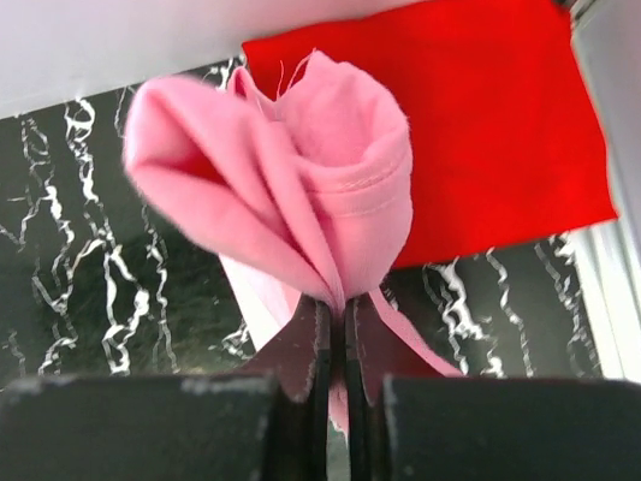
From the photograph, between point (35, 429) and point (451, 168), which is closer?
point (35, 429)

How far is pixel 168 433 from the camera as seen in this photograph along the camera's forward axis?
32 mm

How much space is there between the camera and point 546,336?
0.366m

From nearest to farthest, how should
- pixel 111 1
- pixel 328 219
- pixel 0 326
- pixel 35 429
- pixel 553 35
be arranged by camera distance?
pixel 35 429
pixel 328 219
pixel 111 1
pixel 553 35
pixel 0 326

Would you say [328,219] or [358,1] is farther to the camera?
[358,1]

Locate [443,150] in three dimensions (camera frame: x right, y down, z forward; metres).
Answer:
(0.094, -0.068, 0.354)

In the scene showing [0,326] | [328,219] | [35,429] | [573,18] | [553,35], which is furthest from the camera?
[0,326]

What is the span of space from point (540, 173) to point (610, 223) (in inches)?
3.04

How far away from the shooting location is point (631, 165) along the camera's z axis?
35.3 centimetres

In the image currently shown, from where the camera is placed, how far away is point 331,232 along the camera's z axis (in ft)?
0.385

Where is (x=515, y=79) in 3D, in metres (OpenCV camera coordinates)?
(0.148, -0.122, 0.346)

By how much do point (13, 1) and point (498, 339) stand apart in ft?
1.306

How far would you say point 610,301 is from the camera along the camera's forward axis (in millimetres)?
361

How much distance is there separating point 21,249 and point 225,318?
18.9cm

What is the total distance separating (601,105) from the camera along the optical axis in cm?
37.3

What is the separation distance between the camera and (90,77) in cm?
38.4

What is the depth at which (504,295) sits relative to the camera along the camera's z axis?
0.370 m

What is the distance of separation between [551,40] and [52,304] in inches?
18.01

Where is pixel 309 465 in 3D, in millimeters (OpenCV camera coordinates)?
(-1, 29, 61)

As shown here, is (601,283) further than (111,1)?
Yes

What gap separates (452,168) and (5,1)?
0.305m

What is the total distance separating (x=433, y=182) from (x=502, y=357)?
151mm

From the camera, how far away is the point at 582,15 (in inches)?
14.43
